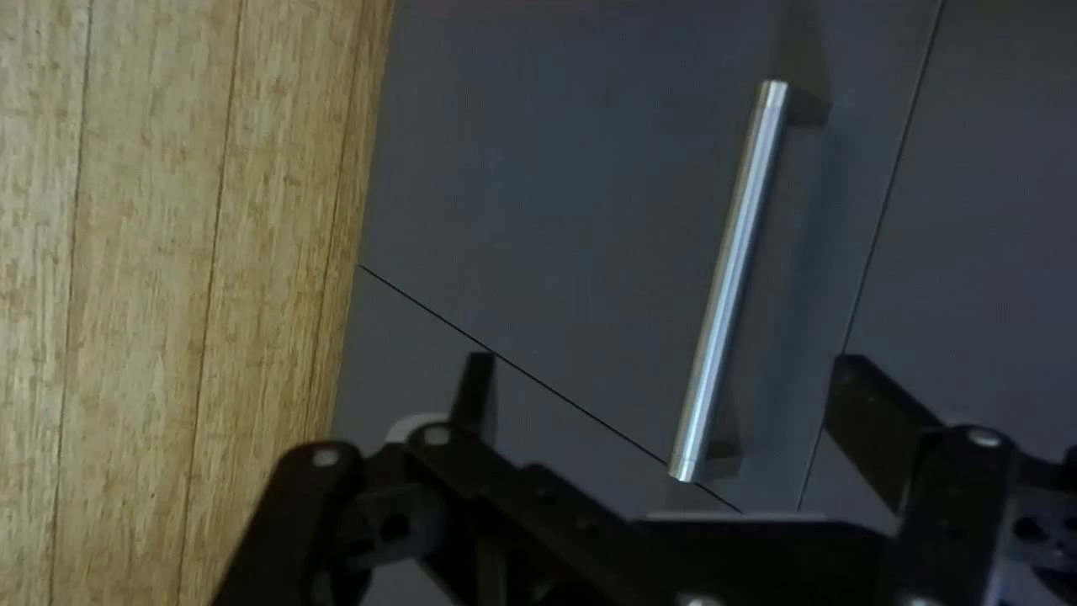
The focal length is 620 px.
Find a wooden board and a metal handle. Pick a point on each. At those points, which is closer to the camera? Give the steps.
Wooden board: at (162, 43), depth ≈ 67.6 cm
Metal handle: at (771, 98), depth ≈ 24.5 cm
Comparison: 24.5 < 67.6
Closer: metal handle
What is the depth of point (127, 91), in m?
0.670
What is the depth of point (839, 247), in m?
0.255
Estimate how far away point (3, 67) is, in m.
0.613
